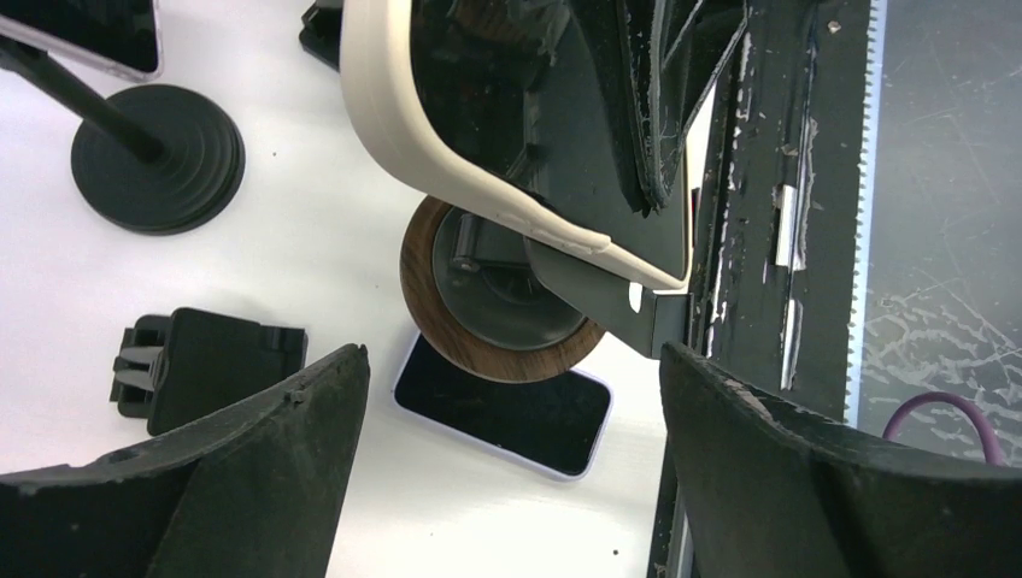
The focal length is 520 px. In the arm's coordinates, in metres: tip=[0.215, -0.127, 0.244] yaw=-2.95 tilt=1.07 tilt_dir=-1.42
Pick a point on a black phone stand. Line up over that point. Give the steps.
Black phone stand: at (158, 149)
Spot straight below the gripper: (504, 364)
Error right in the picture ≈ -0.235 m
Error up in the picture ≈ 0.158 m
Picture right, in the arm's axes = (cos(yaw), sin(yaw)) = (cos(-2.95), sin(-2.95)) = (-0.982, -0.190)
Picture up, in the arm's axes = (-sin(yaw), cos(yaw)) = (0.190, -0.982)
Move = error right · picture right + error up · picture up = -0.235 · (-0.982, -0.190) + 0.158 · (0.190, -0.982) = (0.261, -0.111) m
Goal = tip + move = (0.215, -0.127) + (0.261, -0.111) = (0.476, -0.238) m
Length of the move = √(0.261² + (-0.111)²) = 0.284 m
Lined up before moving (within 0.02 m)? 0.284 ≥ 0.02, so no
